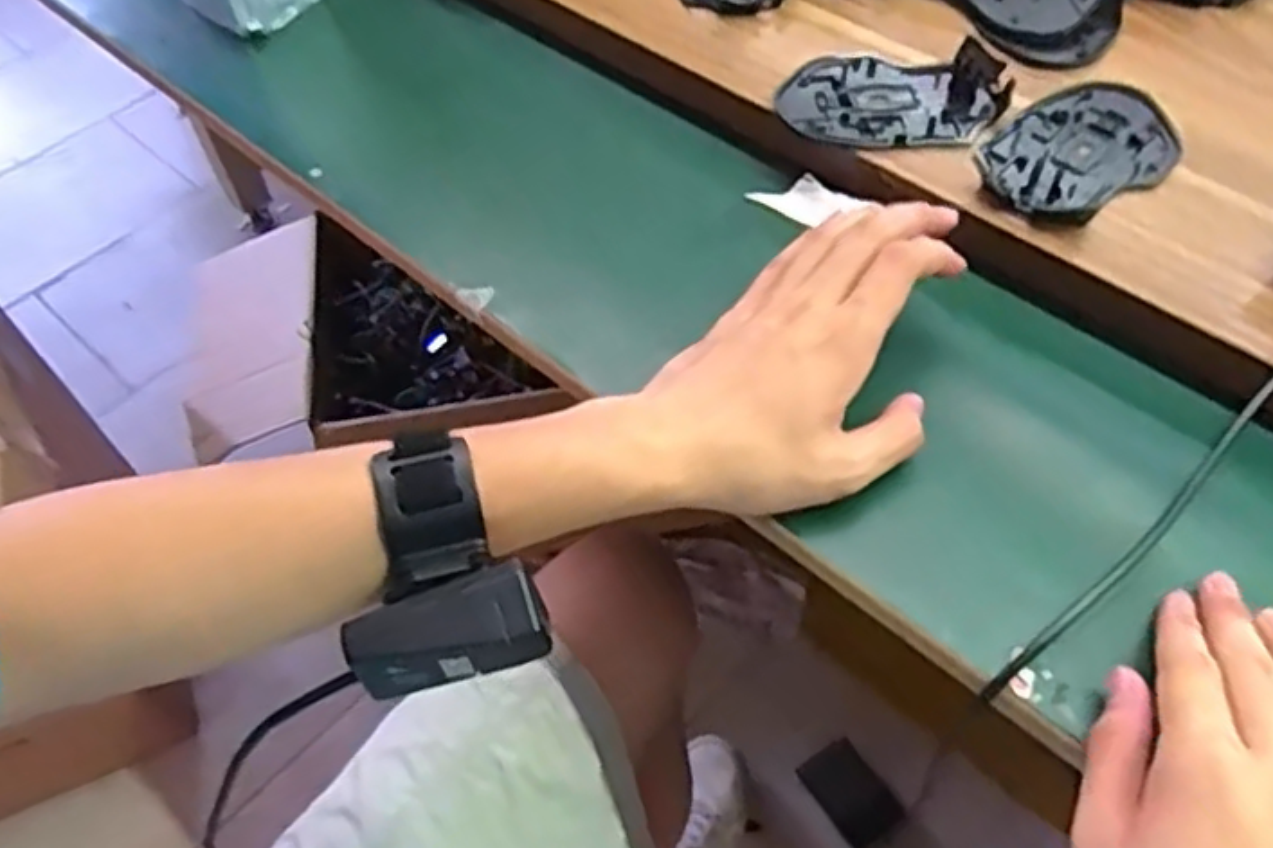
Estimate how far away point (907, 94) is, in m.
0.524
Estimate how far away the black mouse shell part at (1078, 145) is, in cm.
50.3
